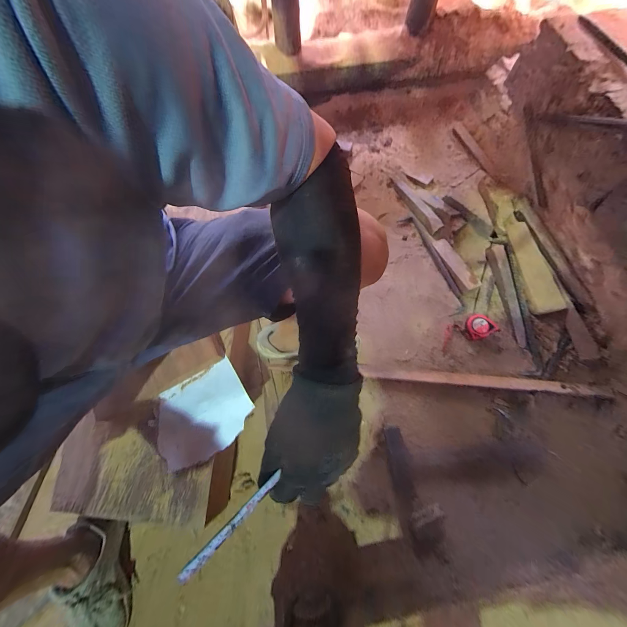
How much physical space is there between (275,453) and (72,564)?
54.5 centimetres

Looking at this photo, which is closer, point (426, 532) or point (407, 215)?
point (426, 532)

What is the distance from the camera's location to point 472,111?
3.424 feet

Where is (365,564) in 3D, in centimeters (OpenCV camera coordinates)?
(12.1, 58.0, 65.5)

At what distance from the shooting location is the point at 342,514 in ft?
2.118

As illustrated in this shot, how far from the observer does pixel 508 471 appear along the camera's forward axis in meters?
0.683

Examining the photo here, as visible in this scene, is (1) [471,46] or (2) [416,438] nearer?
(2) [416,438]

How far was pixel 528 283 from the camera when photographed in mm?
823

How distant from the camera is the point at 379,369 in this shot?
0.740m

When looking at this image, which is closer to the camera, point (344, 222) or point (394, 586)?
point (344, 222)

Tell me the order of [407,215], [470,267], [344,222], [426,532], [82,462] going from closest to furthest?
[344,222] < [82,462] < [426,532] < [470,267] < [407,215]

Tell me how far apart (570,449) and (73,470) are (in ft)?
3.615

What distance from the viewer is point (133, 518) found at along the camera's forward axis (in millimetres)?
508

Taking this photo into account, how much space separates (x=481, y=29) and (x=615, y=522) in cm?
149.6

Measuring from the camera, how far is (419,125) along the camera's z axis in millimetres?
1088

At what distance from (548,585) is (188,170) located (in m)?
0.829

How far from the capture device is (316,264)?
286mm

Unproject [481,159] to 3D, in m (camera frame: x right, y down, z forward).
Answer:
(0.597, -0.547, 1.006)

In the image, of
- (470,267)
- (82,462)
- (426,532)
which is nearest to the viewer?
(82,462)

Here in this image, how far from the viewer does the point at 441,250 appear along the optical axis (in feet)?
2.876

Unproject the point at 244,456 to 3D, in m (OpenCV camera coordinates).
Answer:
(-0.169, 0.351, 0.694)

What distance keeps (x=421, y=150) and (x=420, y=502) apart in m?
1.112

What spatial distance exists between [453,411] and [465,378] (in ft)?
0.295
